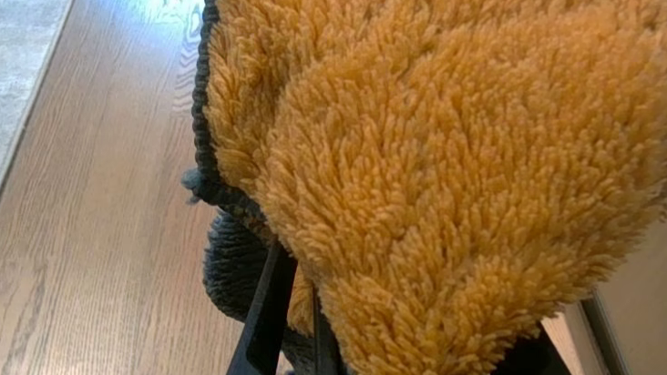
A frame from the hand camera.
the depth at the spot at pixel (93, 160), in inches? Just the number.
40.8
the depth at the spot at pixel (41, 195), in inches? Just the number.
38.5
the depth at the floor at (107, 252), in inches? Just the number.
35.7
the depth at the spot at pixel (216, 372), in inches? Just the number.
30.7
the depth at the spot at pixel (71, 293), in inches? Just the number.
33.7
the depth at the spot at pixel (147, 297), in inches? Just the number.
33.7
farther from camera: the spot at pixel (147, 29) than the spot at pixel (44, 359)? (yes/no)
Yes.
